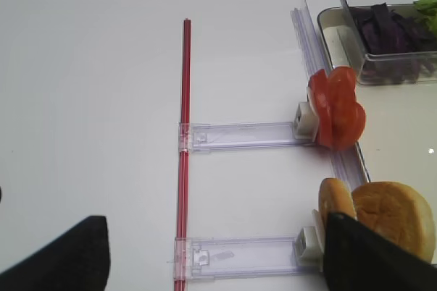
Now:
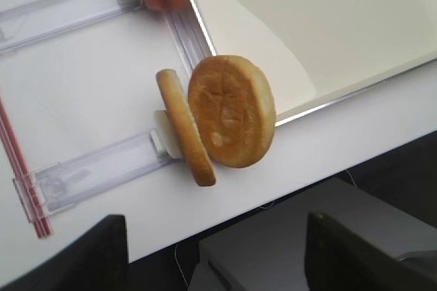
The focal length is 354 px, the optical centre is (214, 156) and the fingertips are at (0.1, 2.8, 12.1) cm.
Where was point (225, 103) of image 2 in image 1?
[381, 221]
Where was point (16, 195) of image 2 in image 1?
[172, 252]
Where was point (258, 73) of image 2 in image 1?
[421, 198]
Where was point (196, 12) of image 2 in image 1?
[359, 153]
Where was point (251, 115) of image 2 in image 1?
[408, 234]
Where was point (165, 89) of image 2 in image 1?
[334, 187]
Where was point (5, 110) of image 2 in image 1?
[188, 188]
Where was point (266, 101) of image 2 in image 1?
[427, 222]
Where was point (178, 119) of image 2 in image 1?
[342, 211]
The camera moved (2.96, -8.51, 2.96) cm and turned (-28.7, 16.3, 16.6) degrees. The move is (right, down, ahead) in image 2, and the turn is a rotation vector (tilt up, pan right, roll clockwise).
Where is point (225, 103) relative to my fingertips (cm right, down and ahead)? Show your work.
Match in image 1: (381, 221)
Lens distortion: small
With the camera's turn undone = (381, 221) rotated by (28.7, -16.3, -16.6) degrees = (261, 6)
Parallax in y = 6 − 103 = -97 px
Pixels from centre = 6 − 156 = -150 px
Depth = (focal length × move down − pixels from centre × move ahead) / parallax = (354 × (-8.51) − (-150) × 2.96) / (-97) = (-3012.54 − (-444)) / (-97) = -2568.54 / (-97) = 26.5 cm
Right of the camera = (x − centre x) × depth / focal length = (225 − 214) × 26.5 / 354 = 0.8 cm
Down from the camera = (y − centre y) × depth / focal length = (103 − 156) × 26.5 / 354 = -4.0 cm
From the fingertips = (right, down, depth) − fingertips = (0.8, -4.0, 26.5) − (0.1, 2.8, 12.1) = (0.7, -6.8, 14.4) cm
If I closed now, would that point be between the fingertips? no
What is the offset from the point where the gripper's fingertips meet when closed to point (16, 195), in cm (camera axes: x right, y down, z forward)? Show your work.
Match in image 1: (172, 252)
Lens distortion: small
With the camera's turn undone = (172, 252) rotated by (28.7, -16.3, -16.6) degrees = (69, 97)
Parallax in y = 97 − 195 = -98 px
Pixels from centre = 97 − 156 = -59 px
Depth = (focal length × move down − pixels from centre × move ahead) / parallax = (354 × (-8.51) − (-59) × 2.96) / (-98) = (-3012.54 − (-174.64)) / (-98) = -2837.9 / (-98) = 29.0 cm
Right of the camera = (x − centre x) × depth / focal length = (16 − 214) × 29.0 / 354 = -16.2 cm
Down from the camera = (y − centre y) × depth / focal length = (195 − 156) × 29.0 / 354 = 3.2 cm
From the fingertips = (right, down, depth) − fingertips = (-16.2, 3.2, 29.0) − (0.1, 2.8, 12.1) = (-16.3, 0.4, 16.9) cm
If I closed now, would that point be between the fingertips? no
